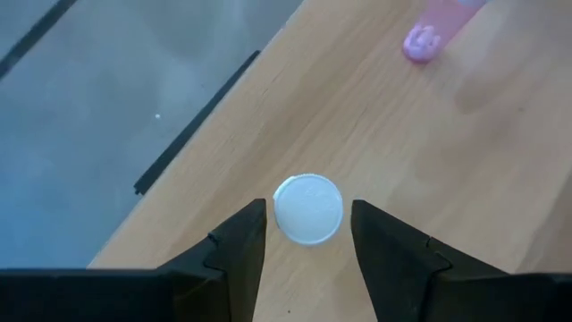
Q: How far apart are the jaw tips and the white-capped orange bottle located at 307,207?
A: 0.005 metres.
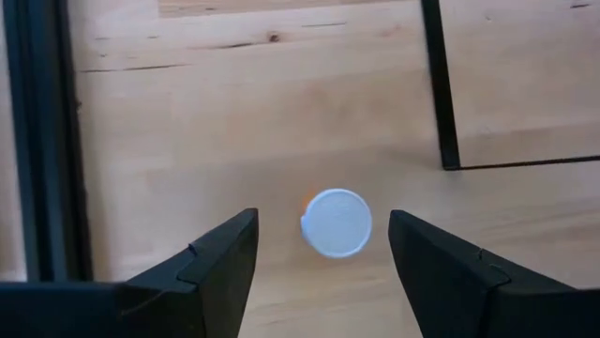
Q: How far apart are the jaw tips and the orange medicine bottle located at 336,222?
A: 0.007 metres.
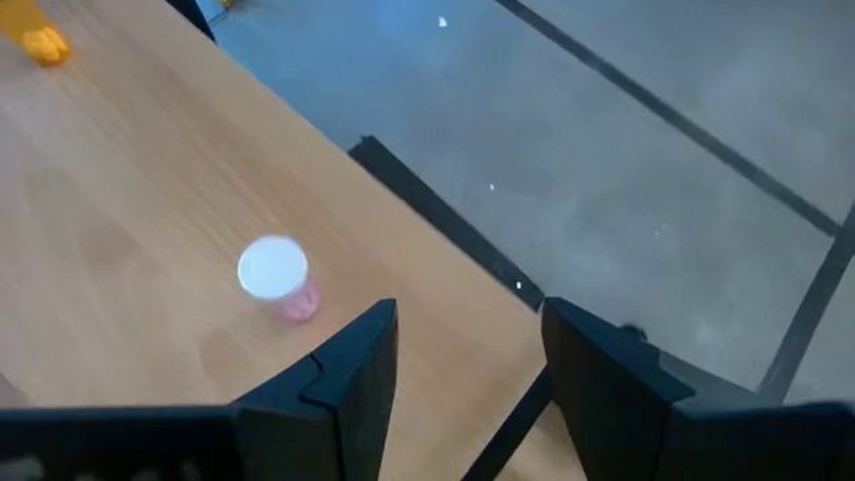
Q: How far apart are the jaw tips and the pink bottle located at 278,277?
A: 0.094 metres.
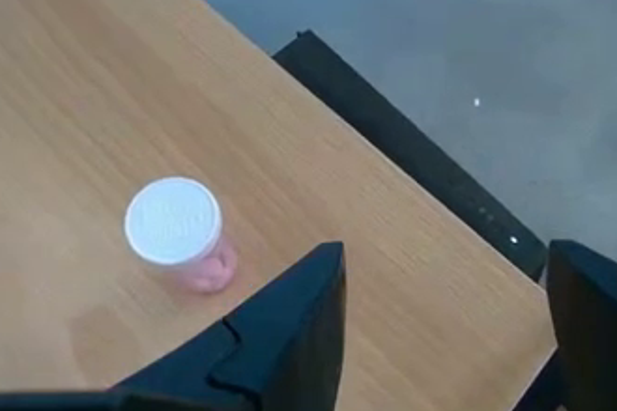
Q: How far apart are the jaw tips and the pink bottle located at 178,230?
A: 0.096 metres.
